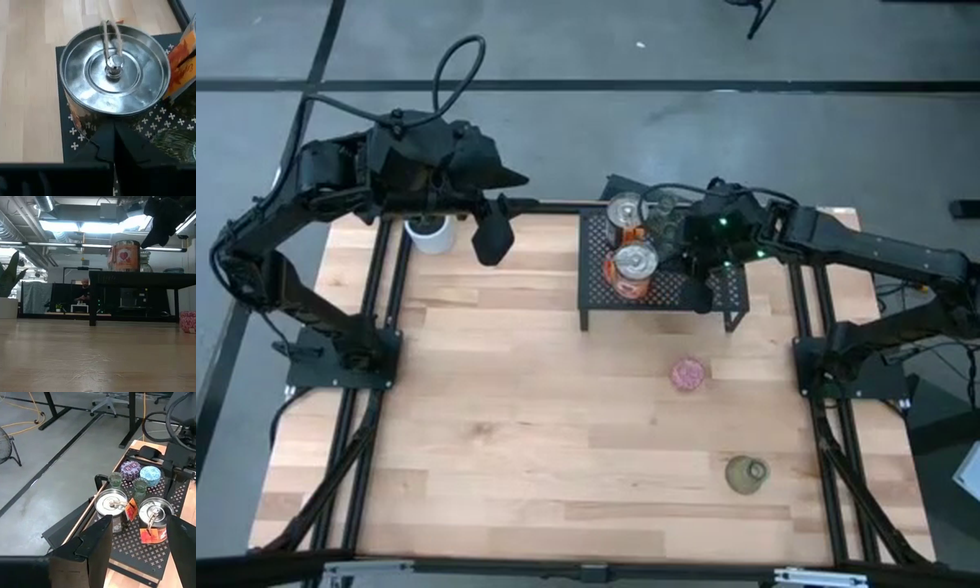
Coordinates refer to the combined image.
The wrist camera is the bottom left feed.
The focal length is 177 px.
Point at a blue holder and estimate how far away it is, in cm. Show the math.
Location: (150, 474)
Opposite edges: (144, 466), (158, 484)
Size in the image = √((158 - 144)² + (484 - 466)²) = 23 px
Physical size ≈ 6.8 cm
Distance from the camera = focal length · physical size / size in the image = 177 · 6.8 / 23 = 52.3 cm
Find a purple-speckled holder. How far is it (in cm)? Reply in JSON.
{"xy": [129, 470], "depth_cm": 54.0}
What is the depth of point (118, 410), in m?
2.941
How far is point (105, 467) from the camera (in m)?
2.055
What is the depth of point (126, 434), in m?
2.489
